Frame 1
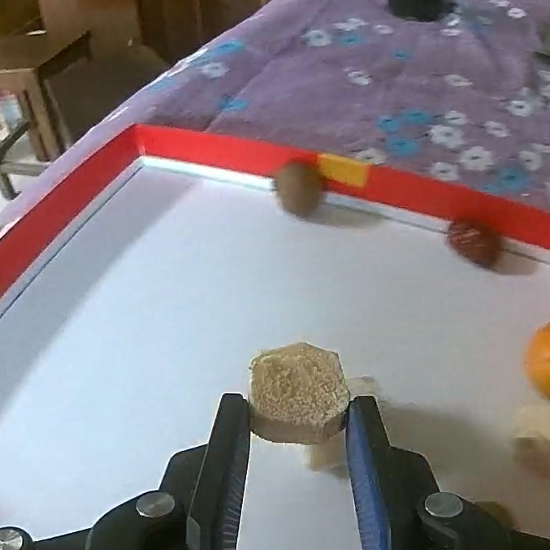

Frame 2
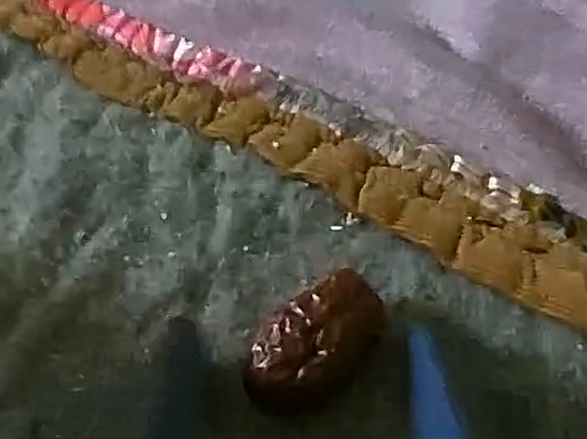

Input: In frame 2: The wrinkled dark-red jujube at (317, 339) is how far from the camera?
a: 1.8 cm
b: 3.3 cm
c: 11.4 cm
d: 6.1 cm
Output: c
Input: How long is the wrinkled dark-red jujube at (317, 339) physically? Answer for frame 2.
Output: 3.0 cm
